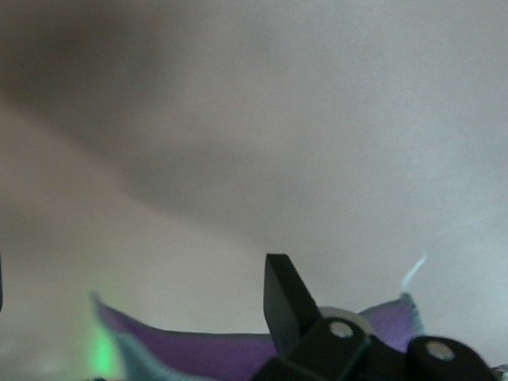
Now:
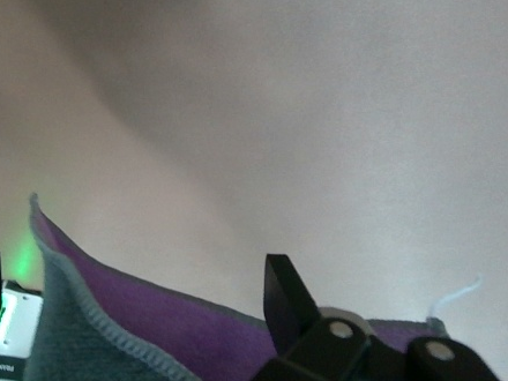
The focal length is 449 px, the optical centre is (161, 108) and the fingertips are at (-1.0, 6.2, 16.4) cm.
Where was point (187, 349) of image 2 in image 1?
[244, 377]
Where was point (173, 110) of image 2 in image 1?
[185, 182]
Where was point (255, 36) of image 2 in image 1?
[225, 106]
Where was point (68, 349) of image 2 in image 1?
out of view
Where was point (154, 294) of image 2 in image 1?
[212, 342]
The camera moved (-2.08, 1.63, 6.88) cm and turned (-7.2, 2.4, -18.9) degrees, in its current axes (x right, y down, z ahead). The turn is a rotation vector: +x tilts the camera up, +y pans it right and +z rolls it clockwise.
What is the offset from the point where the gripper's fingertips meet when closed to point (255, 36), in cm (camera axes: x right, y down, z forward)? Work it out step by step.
Match in image 1: (225, 106)
Lens distortion: small
Corrected for the turn = (225, 106) rotated by (7.2, -2.4, 18.9) degrees = (213, 68)
Parallax in x = 213 − 255 = -42 px
Pixels from centre = 213 − 161 = 52 px
Depth = (focal length × move right − pixels from centre × move ahead) / parallax = (449 × (-2.08) − 52 × 6.88) / (-42) = (-933.92 − 357.76) / (-42) = -1291.68 / (-42) = 30.8 cm
Right of the camera = (x − centre x) × depth / focal length = (255 − 161) × 30.8 / 449 = 6.4 cm
Down from the camera = (y − centre y) × depth / focal length = (36 − 108) × 30.8 / 449 = -4.9 cm
From the fingertips = (right, down, depth) − fingertips = (6.4, -4.9, 30.8) − (-1.0, 6.2, 16.4) = (7.4, -11.1, 14.4) cm
Between the fingers? no
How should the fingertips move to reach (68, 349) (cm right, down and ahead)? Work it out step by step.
Match in image 1: out of view, so can't triangulate
Depth by eye ≈ 14.9 cm
Right of the camera = (x − centre x) × depth / focal length = (68 − 161) × 14.9 / 449 = -3.1 cm
Down from the camera = (y − centre y) × depth / focal length = (349 − 108) × 14.9 / 449 = 8.0 cm
From the fingertips = (right, down, depth) − fingertips = (-3.1, 8.0, 14.9) − (-1.0, 6.2, 16.4) = (-2.1, 1.8, -1.5) cm
Between the fingers? maybe
